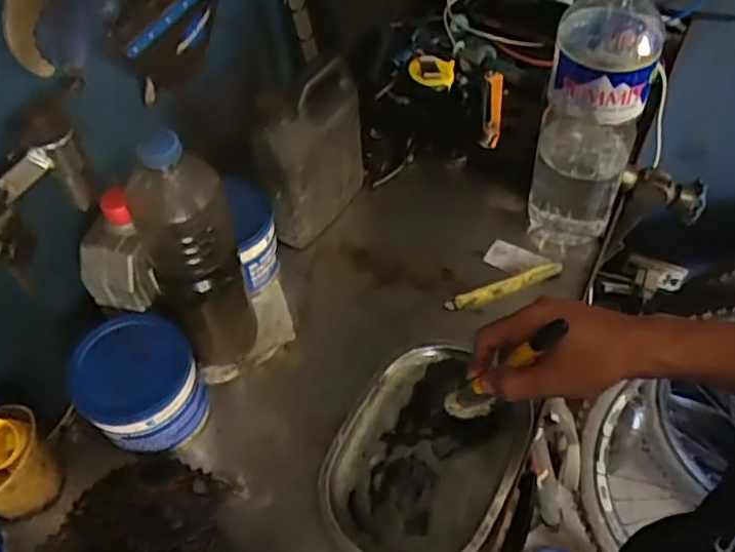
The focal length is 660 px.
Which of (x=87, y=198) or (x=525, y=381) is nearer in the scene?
(x=525, y=381)

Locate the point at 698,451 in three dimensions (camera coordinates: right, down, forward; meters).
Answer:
(0.629, 0.334, 1.236)

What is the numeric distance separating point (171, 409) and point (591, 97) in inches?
17.68

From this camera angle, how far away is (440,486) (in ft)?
1.873

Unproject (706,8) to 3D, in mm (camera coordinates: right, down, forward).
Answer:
(460, -362, 882)

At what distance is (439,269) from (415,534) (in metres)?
0.287

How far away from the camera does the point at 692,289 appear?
1.102 m

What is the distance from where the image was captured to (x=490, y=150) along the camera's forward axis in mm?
780

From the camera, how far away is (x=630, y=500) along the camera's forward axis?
4.071ft

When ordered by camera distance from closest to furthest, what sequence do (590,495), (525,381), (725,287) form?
1. (525,381)
2. (725,287)
3. (590,495)

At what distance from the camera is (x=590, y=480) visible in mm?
1220

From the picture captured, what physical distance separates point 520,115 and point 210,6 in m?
0.374

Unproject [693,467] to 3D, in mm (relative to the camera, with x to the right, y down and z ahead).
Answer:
(625, 366, 1247)

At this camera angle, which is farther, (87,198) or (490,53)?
(490,53)

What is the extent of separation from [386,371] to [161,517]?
0.238m

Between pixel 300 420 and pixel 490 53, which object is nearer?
pixel 300 420

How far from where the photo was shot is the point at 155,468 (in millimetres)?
606

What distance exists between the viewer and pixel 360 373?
677 millimetres

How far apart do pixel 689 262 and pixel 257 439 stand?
3.329 feet

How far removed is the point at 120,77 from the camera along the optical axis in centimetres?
60.5

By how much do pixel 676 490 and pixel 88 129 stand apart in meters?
1.200

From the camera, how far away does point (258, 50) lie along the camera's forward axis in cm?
74.2

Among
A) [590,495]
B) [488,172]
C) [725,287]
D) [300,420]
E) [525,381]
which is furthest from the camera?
[590,495]
